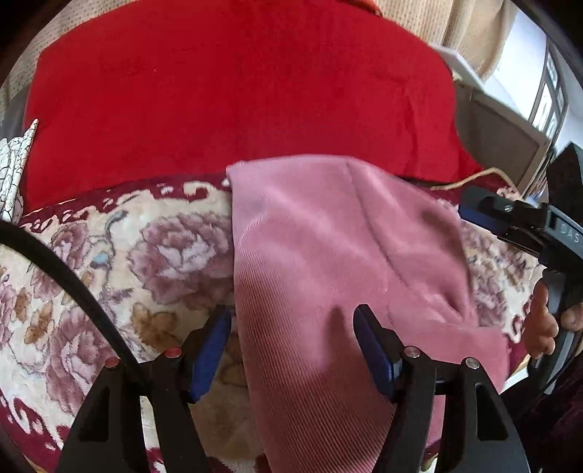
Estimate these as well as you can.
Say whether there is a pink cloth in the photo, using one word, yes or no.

Yes

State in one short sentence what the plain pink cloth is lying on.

The plain pink cloth is lying on a floral-patterned fabric.

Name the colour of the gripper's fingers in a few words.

Black

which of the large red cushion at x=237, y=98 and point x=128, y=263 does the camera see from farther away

the large red cushion at x=237, y=98

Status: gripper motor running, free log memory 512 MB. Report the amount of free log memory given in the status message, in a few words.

512 MB

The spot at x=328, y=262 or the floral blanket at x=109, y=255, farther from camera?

The floral blanket, I'd say.

